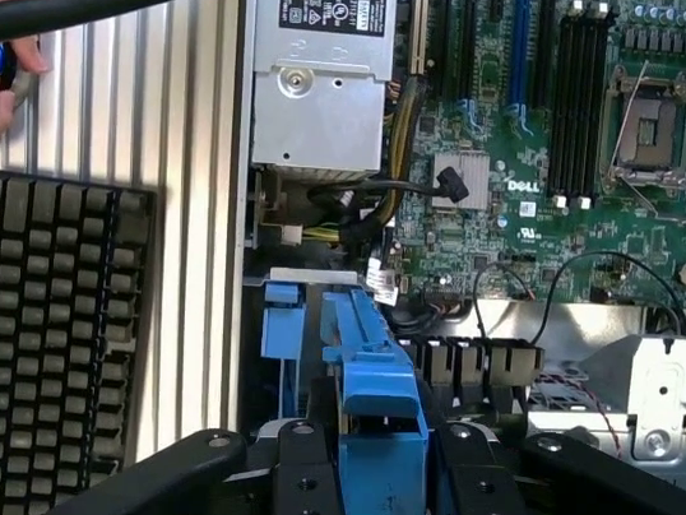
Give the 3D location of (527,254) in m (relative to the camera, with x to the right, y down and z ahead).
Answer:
(0.151, -0.003, 0.415)

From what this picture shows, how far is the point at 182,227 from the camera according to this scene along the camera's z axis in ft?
1.320

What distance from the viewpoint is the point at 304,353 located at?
11.17 inches

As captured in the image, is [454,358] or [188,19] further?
[188,19]

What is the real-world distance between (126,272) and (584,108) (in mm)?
381

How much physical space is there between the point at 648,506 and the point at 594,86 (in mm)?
399

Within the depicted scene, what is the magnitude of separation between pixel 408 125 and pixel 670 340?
0.232m

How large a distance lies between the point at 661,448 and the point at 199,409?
346 mm

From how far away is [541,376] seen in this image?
41.3cm

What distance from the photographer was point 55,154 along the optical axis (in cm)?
38.8

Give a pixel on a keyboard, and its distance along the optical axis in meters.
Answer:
(45,351), 0.372 meters

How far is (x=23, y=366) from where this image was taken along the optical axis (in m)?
0.368

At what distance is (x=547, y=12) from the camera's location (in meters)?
0.389

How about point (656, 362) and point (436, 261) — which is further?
point (436, 261)

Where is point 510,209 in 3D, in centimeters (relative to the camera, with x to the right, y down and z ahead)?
(13.6, -3.9, 41.1)

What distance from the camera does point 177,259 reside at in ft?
1.324

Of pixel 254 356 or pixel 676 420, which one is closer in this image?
pixel 254 356

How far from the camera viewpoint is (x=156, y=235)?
40.0 centimetres
